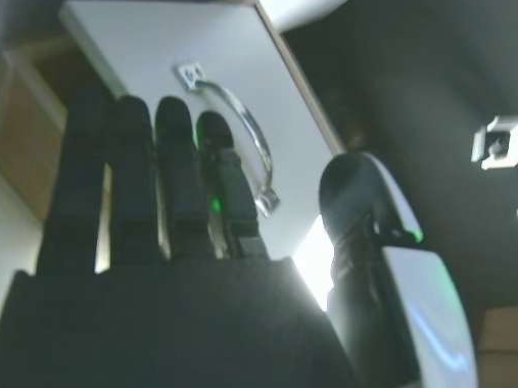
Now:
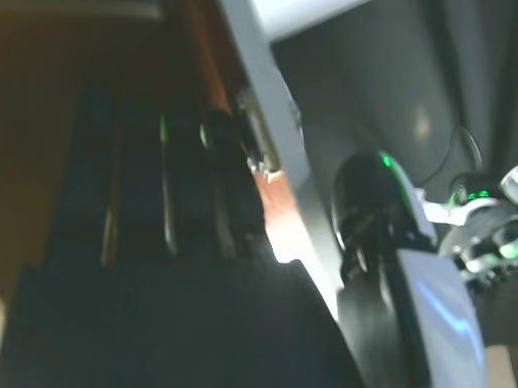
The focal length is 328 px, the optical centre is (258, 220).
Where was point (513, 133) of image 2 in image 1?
out of view
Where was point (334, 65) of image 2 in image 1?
[418, 12]
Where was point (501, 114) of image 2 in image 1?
out of view
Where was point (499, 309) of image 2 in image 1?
out of view
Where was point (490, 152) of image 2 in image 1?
out of view
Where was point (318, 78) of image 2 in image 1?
[401, 29]
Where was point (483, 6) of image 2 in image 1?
out of view
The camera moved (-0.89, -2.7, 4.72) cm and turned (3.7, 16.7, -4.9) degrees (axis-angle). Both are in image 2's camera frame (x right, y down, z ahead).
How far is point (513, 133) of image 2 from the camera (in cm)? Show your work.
Match in image 1: out of view, so can't triangulate
Depth: about 71.9 cm
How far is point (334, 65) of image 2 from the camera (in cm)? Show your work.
Match in image 1: (418, 12)
Lens distortion: too large to triangulate
Depth: about 77.1 cm
